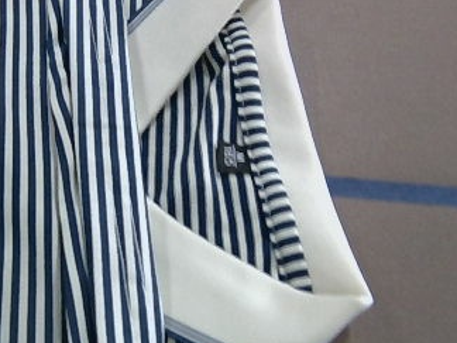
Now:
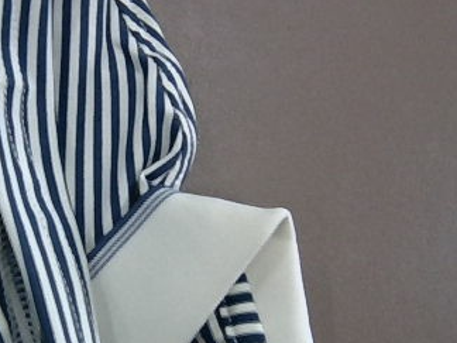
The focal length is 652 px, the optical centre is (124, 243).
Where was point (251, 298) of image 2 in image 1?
[244, 28]
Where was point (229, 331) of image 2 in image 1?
[229, 47]
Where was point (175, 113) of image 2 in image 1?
out of view
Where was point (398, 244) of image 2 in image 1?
[370, 23]
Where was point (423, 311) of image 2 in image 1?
[390, 62]
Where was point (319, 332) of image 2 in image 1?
[304, 70]
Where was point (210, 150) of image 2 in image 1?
out of view
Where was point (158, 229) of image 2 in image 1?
out of view
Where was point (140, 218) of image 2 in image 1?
out of view
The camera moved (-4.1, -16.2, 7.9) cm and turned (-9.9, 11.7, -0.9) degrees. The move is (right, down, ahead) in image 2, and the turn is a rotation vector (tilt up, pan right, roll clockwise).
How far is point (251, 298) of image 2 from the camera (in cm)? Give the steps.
In image 1: (244, 28)
Lens distortion: small
Without the rotation = (244, 28) rotated by (9.9, -11.7, 0.9) degrees = (118, -100)
Parallax in y = -100 - 298 = -398 px
Pixels from centre = -100 - 243 = -343 px
Depth = (focal length × move down - pixels from centre × move ahead) / parallax = (652 × (-16.2) - (-343) × 7.9) / (-398) = (-10562.4 - (-2709.7)) / (-398) = -7852.7 / (-398) = 19.7 cm
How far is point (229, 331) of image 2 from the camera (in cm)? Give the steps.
In image 1: (229, 47)
Lens distortion: small
Without the rotation = (229, 47) rotated by (9.9, -11.7, 0.9) degrees = (101, -80)
Parallax in y = -80 - 331 = -411 px
Pixels from centre = -80 - 243 = -323 px
Depth = (focal length × move down - pixels from centre × move ahead) / parallax = (652 × (-16.2) - (-323) × 7.9) / (-411) = (-10562.4 - (-2551.7)) / (-411) = -8010.7 / (-411) = 19.5 cm
